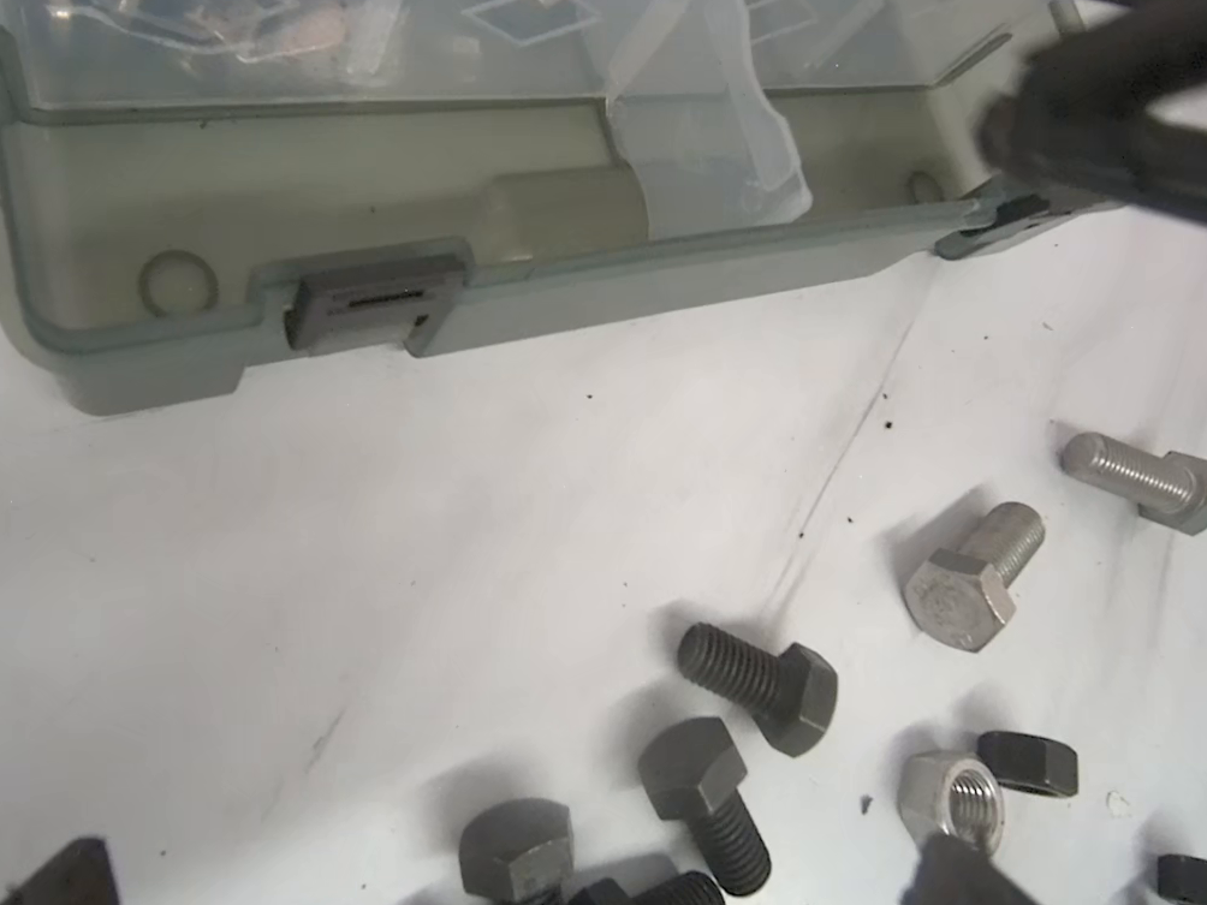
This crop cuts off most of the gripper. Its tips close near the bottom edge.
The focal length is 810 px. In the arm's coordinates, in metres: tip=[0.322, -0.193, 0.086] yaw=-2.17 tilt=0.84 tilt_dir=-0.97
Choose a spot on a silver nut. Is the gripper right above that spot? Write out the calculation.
Silver nut: at (951, 798)
Where the gripper would land: (363, 811)
Offset right in the image ≈ 0.155 m
Offset up in the image ≈ -0.005 m
Image right, in the arm's axes = (cos(yaw), sin(yaw)) = (cos(-2.17), sin(-2.17)) = (-0.564, -0.826)
Image up, in the arm's axes = (-sin(yaw), cos(yaw)) = (0.826, -0.564)
Move = offset right · image right + offset up · image up = 0.155 · (-0.564, -0.826) + (-0.005) · (0.826, -0.564) = (-0.092, -0.125) m
Target = tip + move = (0.322, -0.193) + (-0.092, -0.125) = (0.230, -0.318) m
Length of the move = √((-0.092)² + (-0.125)²) = 0.155 m
Lined up (within 0.02 m)? 0.155 ≥ 0.02, so no
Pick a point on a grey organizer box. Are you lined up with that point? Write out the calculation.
Grey organizer box: at (598, 58)
Where the gripper would land: (363, 811)
Offset right in the image ≈ 0.048 m
Offset up in the image ≈ 0.167 m
Image right, in the arm's axes = (cos(yaw), sin(yaw)) = (cos(-2.17), sin(-2.17)) = (-0.564, -0.826)
Image up, in the arm's axes = (-sin(yaw), cos(yaw)) = (0.826, -0.564)
Move = offset right · image right + offset up · image up = 0.048 · (-0.564, -0.826) + 0.167 · (0.826, -0.564) = (0.111, -0.134) m
Target = tip + move = (0.322, -0.193) + (0.111, -0.134) = (0.433, -0.327) m
Length of the move = √(0.111² + (-0.134)²) = 0.174 m
Lined up (within 0.02 m)? 0.174 ≥ 0.02, so no
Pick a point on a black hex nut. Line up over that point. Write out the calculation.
Black hex nut: at (1199, 883)
Where the gripper would land: (363, 811)
Offset right in the image ≈ 0.241 m
Offset up in the image ≈ -0.029 m
Image right, in the arm's axes = (cos(yaw), sin(yaw)) = (cos(-2.17), sin(-2.17)) = (-0.564, -0.826)
Image up, in the arm's axes = (-sin(yaw), cos(yaw)) = (0.826, -0.564)
Move = offset right · image right + offset up · image up = 0.241 · (-0.564, -0.826) + (-0.029) · (0.826, -0.564) = (-0.160, -0.183) m
Target = tip + move = (0.322, -0.193) + (-0.160, -0.183) = (0.162, -0.376) m
Length of the move = √((-0.160)² + (-0.183)²) = 0.243 m
Lined up before moving (within 0.02 m)? 0.243 ≥ 0.02, so no
